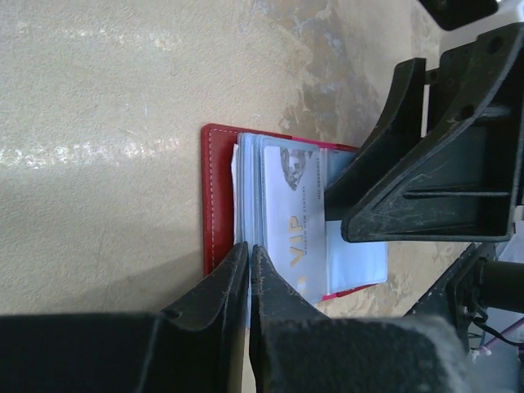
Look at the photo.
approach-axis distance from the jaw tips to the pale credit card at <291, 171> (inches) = 1.6
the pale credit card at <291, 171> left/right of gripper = right
